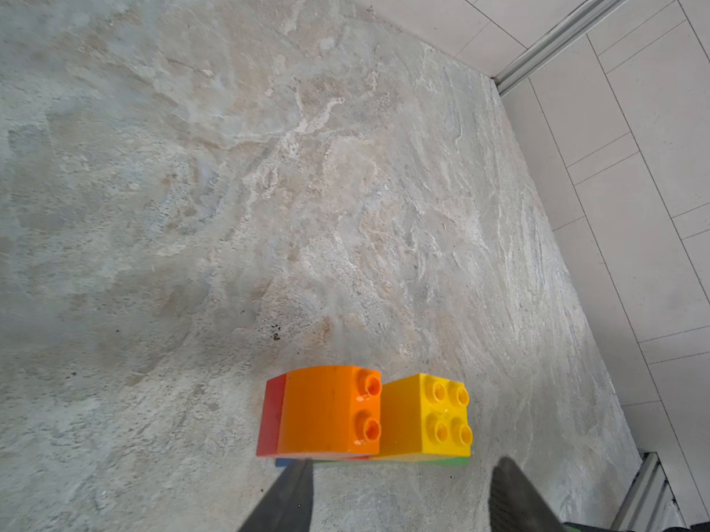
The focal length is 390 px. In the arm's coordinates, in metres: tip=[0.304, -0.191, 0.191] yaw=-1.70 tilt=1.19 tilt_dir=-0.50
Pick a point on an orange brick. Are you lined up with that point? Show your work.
Orange brick: at (329, 410)
Where the gripper would land if lowered vertically: (178, 499)
Error right in the image ≈ 0.015 m
Error up in the image ≈ 0.025 m
Image right, in the arm's axes = (cos(yaw), sin(yaw)) = (cos(-1.70), sin(-1.70)) = (-0.129, -0.992)
Image up, in the arm's axes = (-sin(yaw), cos(yaw)) = (0.992, -0.129)
Move = error right × image right + error up × image up = 0.015 × (-0.129, -0.992) + 0.025 × (0.992, -0.129) = (0.023, -0.018) m
Target = tip + move = (0.304, -0.191) + (0.023, -0.018) = (0.327, -0.209) m
Distance to move = √(0.023² + (-0.018)²) = 0.029 m
Lined up (within 0.02 m)? 0.029 ≥ 0.02, so no
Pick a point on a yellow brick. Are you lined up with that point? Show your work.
Yellow brick: at (426, 416)
Where the gripper would land if lowered vertically: (178, 499)
Error right in the image ≈ 0.055 m
Error up in the image ≈ 0.025 m
Image right, in the arm's axes = (cos(yaw), sin(yaw)) = (cos(-1.70), sin(-1.70)) = (-0.129, -0.992)
Image up, in the arm's axes = (-sin(yaw), cos(yaw)) = (0.992, -0.129)
Move = error right × image right + error up × image up = 0.055 × (-0.129, -0.992) + 0.025 × (0.992, -0.129) = (0.018, -0.058) m
Target = tip + move = (0.304, -0.191) + (0.018, -0.058) = (0.322, -0.249) m
Distance to move = √(0.018² + (-0.058)²) = 0.061 m
Lined up (within 0.02 m)? 0.061 ≥ 0.02, so no
